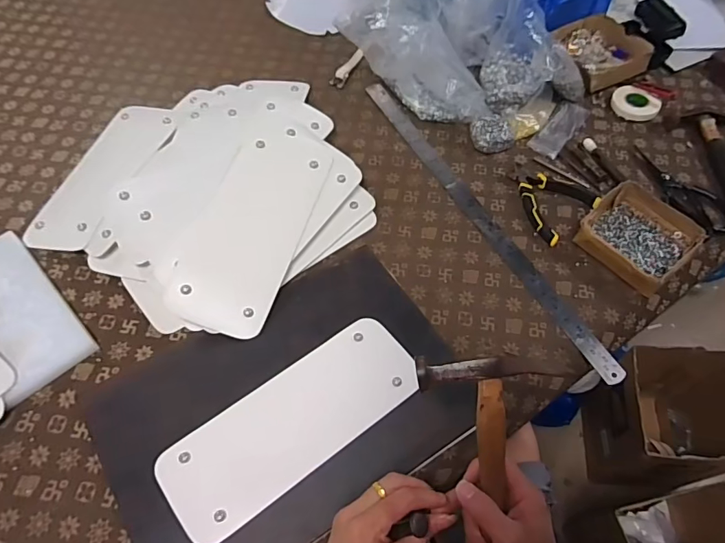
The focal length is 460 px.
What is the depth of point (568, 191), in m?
0.684
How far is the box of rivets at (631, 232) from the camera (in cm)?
65.6
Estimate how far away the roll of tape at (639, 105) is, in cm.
80.6
